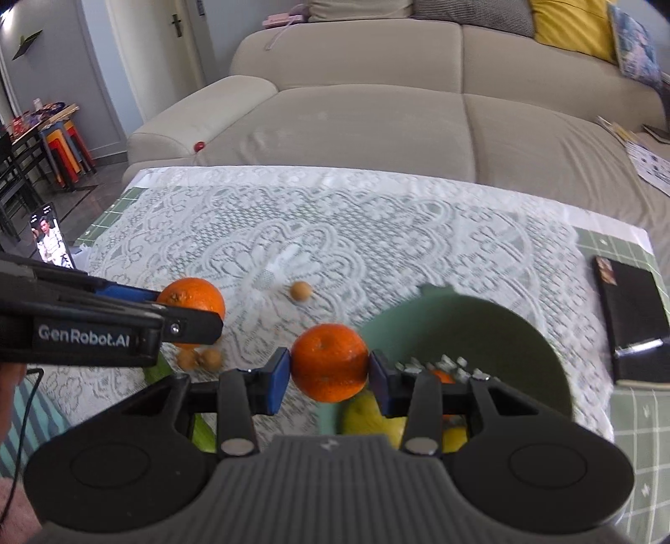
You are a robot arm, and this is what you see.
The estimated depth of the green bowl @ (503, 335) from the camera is 24.5 centimeters.
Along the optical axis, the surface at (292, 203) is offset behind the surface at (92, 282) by 36.7 centimeters.
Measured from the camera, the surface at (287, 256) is 42.7 centimeters away.
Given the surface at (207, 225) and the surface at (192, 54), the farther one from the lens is the surface at (192, 54).
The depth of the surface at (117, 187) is 172.3 centimeters.
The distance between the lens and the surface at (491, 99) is 80.9 centimeters.
